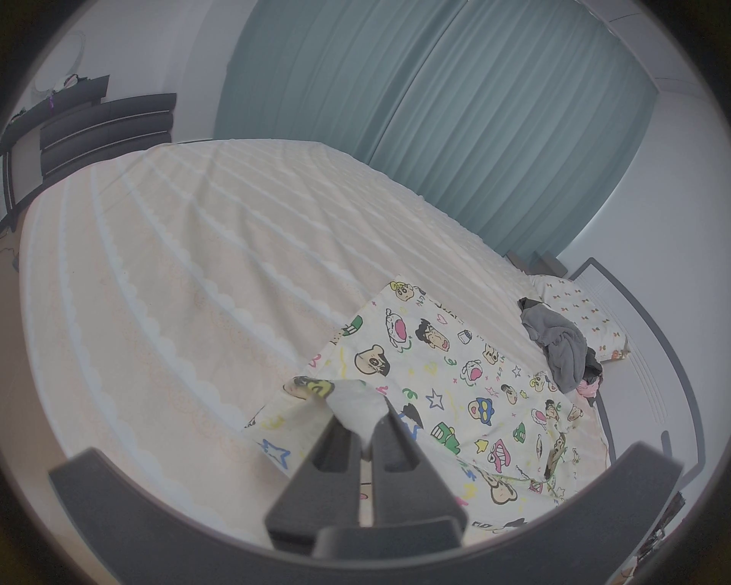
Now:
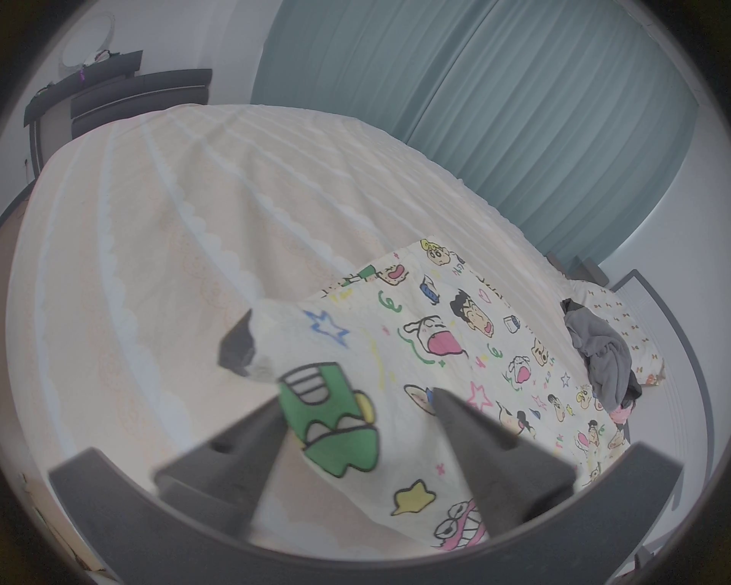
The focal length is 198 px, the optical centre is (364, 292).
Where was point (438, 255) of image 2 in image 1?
[404, 291]
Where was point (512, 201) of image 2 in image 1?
[472, 207]
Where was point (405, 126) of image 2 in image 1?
[368, 143]
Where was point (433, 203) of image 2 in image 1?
[398, 236]
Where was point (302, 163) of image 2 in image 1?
[287, 219]
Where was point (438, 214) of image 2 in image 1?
[402, 248]
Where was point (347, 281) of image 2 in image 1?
[345, 331]
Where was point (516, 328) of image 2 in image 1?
[469, 339]
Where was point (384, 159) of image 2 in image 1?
[352, 194]
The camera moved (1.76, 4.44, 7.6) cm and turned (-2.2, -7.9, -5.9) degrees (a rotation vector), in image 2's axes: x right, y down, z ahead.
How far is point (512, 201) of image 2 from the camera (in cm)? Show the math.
Same point in image 1: (472, 207)
Lens distortion: too large to triangulate
Depth ≈ 104.2 cm
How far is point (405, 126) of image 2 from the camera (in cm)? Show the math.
Same point in image 1: (368, 143)
Lens distortion: too large to triangulate
Depth ≈ 105.1 cm
